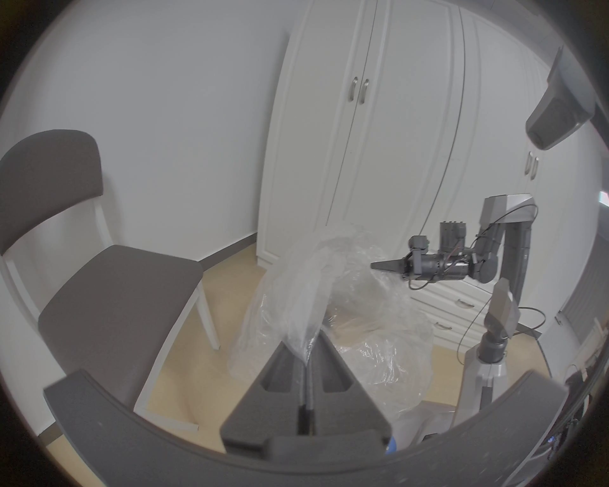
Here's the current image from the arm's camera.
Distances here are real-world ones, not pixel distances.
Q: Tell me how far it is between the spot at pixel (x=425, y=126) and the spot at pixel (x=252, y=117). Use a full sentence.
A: Measured in 3D, the distance from the spot at pixel (x=425, y=126) to the spot at pixel (x=252, y=117) is 0.872 m.
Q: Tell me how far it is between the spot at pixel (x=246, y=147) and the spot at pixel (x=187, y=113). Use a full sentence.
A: Measured in 3D, the distance from the spot at pixel (x=246, y=147) to the spot at pixel (x=187, y=113) is 0.406 m.
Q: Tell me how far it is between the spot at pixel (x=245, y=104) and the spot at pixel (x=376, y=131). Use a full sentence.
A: Measured in 3D, the distance from the spot at pixel (x=245, y=104) to the spot at pixel (x=376, y=131) is 0.694 m.
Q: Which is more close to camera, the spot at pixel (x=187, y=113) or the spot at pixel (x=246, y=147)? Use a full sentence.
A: Looking at the spot at pixel (x=187, y=113) and the spot at pixel (x=246, y=147), what sits nearer the lens is the spot at pixel (x=187, y=113).
